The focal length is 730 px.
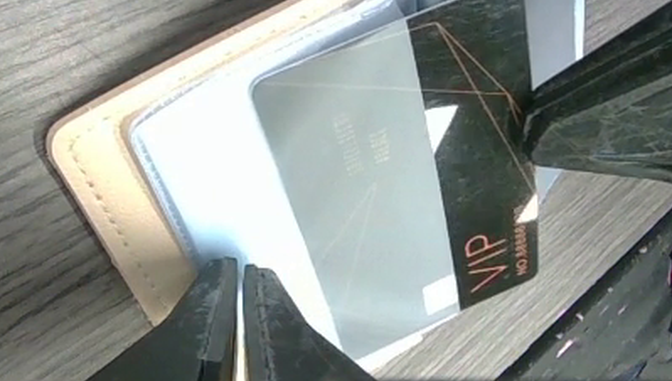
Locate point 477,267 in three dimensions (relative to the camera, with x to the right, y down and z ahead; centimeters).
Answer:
(3.3, 1.8, 17.8)

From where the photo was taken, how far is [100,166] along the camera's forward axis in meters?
0.123

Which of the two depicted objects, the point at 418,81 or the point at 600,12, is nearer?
the point at 418,81

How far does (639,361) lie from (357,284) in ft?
0.780

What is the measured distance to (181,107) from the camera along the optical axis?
12.9cm

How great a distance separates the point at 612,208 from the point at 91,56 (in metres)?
0.227

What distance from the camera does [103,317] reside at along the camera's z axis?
0.135 metres

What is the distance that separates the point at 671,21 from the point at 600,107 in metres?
0.020

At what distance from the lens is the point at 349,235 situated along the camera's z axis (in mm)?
158

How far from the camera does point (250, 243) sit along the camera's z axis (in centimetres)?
14.7

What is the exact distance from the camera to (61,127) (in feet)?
0.382

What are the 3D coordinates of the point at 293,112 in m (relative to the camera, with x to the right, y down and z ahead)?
(-0.009, -0.015, 0.141)

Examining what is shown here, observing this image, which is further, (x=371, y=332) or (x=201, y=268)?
(x=371, y=332)

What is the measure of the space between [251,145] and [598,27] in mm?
152

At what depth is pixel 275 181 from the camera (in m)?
0.145

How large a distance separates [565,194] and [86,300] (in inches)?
7.11

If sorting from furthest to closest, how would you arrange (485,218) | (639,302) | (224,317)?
(639,302)
(485,218)
(224,317)

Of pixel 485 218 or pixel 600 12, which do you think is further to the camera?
pixel 600 12

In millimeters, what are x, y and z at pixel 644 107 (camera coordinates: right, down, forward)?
(57, -16, 144)

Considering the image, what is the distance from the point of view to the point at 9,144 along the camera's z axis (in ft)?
0.369

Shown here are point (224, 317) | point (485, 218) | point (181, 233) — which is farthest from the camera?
point (485, 218)

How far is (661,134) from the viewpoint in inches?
5.89
